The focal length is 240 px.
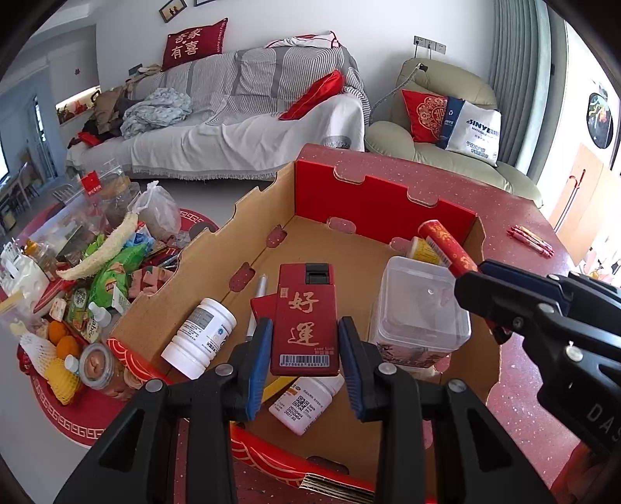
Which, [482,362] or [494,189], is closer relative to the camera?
[482,362]

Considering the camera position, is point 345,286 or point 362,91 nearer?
point 345,286

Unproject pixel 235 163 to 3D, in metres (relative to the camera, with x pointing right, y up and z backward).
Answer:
(-0.363, 0.537, -1.135)

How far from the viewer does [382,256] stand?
296mm

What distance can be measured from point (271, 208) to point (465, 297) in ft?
0.77

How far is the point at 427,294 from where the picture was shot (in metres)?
0.16

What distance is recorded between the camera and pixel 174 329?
0.18 metres

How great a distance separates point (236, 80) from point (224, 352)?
1.84 metres

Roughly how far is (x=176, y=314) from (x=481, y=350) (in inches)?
9.81

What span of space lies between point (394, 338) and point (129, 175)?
6.256 feet

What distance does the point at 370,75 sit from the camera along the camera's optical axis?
4.356ft

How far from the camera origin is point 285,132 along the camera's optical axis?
0.99 meters

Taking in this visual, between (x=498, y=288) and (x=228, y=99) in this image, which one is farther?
(x=228, y=99)

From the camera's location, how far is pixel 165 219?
1.800 feet

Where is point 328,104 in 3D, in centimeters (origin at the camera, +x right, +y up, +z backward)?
(10.5, 70.6, -86.9)

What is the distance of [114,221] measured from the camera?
1.646 ft

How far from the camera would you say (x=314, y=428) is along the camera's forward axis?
160 millimetres
